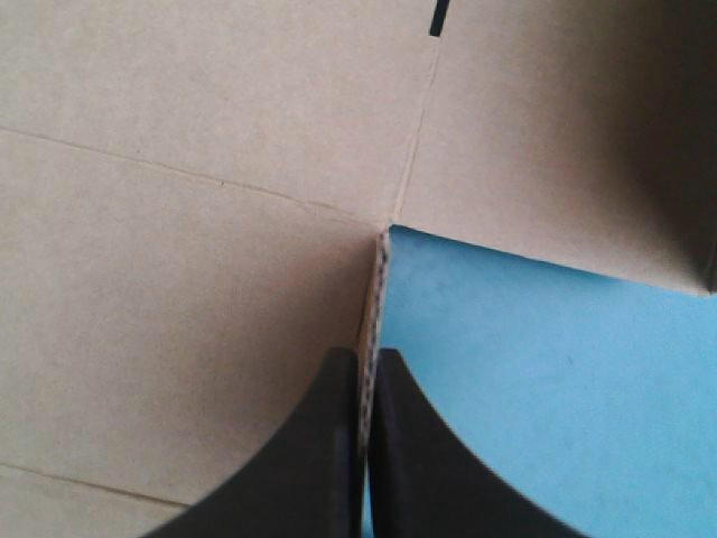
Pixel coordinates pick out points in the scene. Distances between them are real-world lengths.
point column 564, row 517 to point column 492, row 178 dist:
12.3 cm
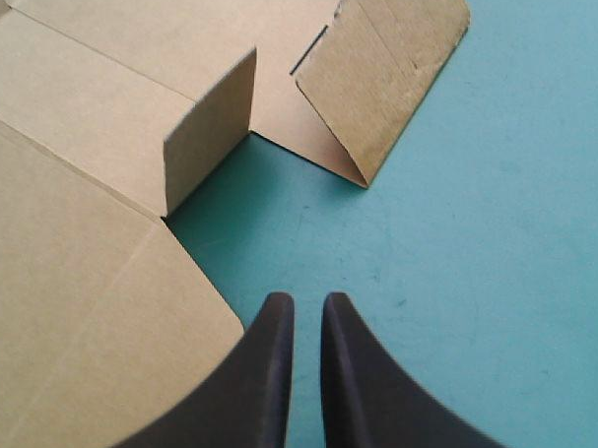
point column 558, row 45 to point column 132, row 327 dist:
37.8 cm
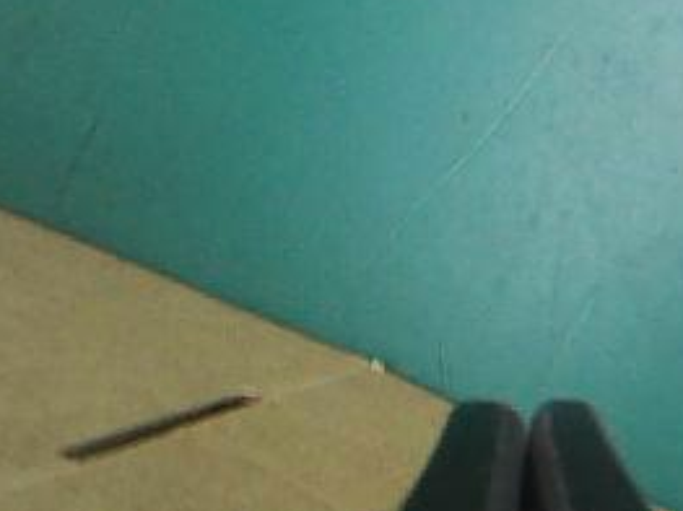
point column 92, row 47 to point column 666, row 341 dist:
15.1 cm
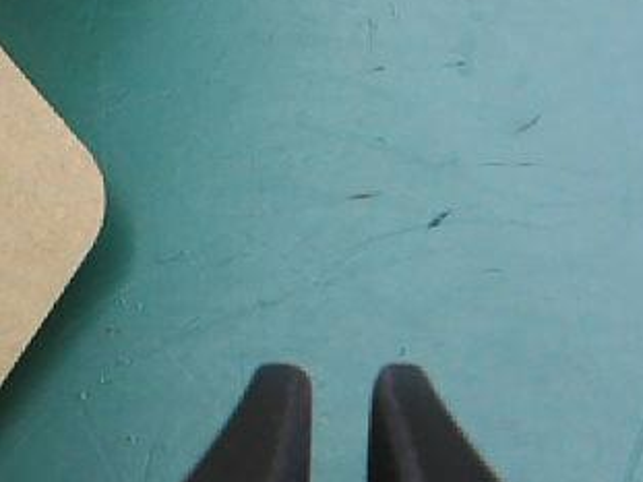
point column 480, row 145 to point column 174, row 69 dist:
7.8 cm
